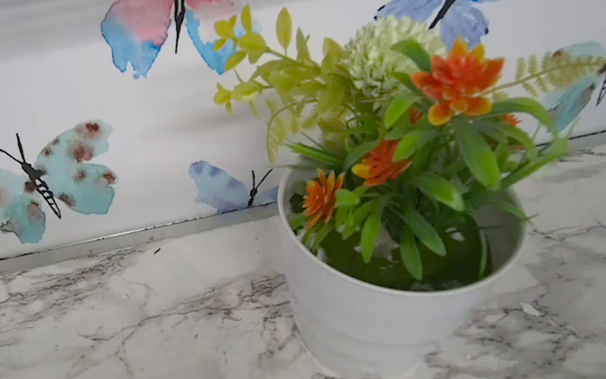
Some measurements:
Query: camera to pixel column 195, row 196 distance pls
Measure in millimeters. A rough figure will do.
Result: around 422 millimetres
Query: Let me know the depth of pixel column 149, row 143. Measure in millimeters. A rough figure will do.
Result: around 374 millimetres
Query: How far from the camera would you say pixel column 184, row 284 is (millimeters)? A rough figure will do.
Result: around 355 millimetres
